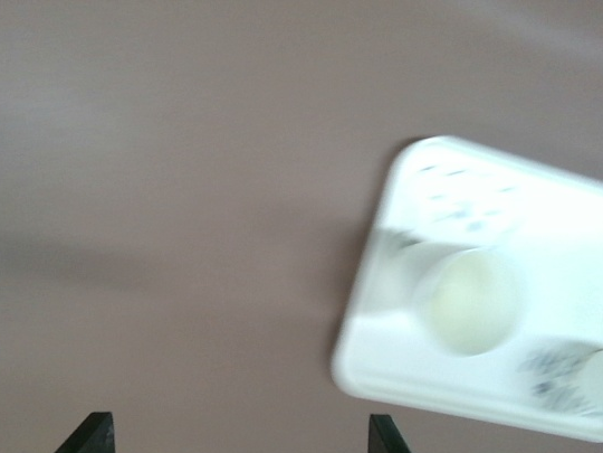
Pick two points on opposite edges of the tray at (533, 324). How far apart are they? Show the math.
Physical span ≈ 23.2 cm
Edge pixels: (472, 419), (521, 159)
Span in pixels = sqrt((521 - 472)^2 + (419 - 159)^2) = 265 px
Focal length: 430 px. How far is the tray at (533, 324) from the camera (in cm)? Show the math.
Depth = focal length * physical span / span in pixels = 430 * 23.2 / 265 = 37.6 cm
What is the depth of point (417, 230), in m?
0.349
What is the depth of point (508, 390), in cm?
39.6
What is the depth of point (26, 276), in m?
0.332
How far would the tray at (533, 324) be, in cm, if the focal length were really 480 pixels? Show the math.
Depth = focal length * physical span / span in pixels = 480 * 23.2 / 265 = 42.0 cm
